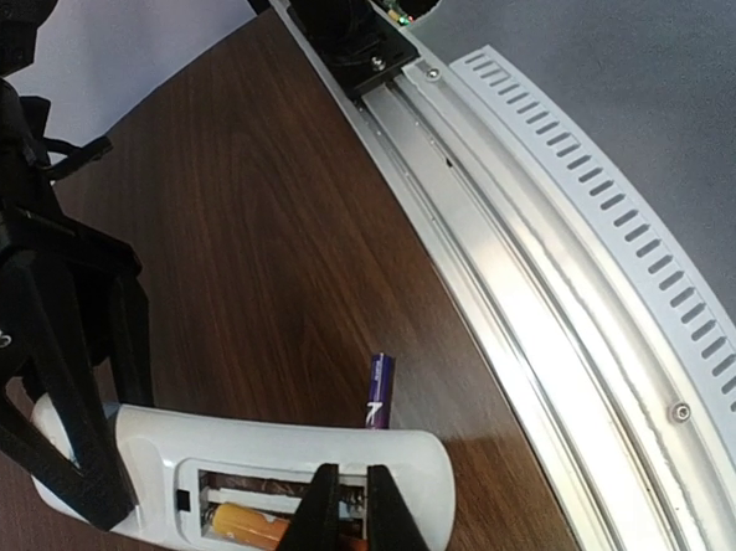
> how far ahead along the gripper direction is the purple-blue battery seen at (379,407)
10.0 cm
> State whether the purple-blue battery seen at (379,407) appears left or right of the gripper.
right
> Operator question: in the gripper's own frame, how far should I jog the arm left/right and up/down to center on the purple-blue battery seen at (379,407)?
right 1.4 cm, then down 6.9 cm
